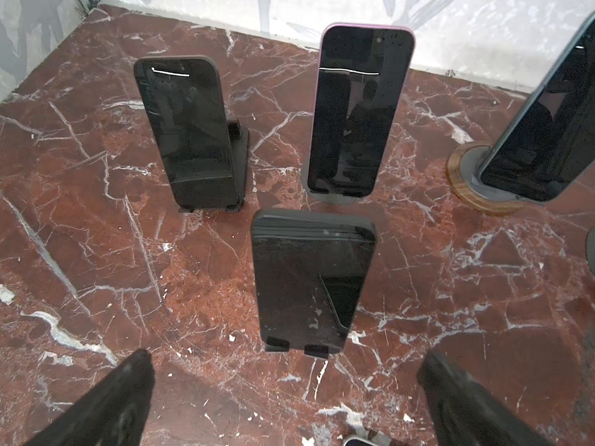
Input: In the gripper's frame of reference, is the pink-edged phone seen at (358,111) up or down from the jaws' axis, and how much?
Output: up: 2.0 inches
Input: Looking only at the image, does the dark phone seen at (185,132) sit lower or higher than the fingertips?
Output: higher
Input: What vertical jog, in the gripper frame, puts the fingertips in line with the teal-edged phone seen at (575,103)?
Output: up: 2.4 inches
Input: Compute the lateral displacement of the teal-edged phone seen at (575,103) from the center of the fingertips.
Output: right: 9.3 inches
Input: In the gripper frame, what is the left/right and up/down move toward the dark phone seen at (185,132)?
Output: left: 3.5 inches, up: 1.3 inches
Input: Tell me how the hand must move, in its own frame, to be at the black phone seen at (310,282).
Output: right: 0.8 inches, down: 1.3 inches, forward: 3.0 inches
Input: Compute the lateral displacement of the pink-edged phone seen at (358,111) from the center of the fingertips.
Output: right: 2.7 inches
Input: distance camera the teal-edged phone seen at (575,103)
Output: about 8.5 inches
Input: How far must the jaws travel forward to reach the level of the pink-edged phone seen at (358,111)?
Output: about 7.3 inches
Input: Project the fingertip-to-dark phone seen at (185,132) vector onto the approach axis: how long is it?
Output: about 7.8 inches
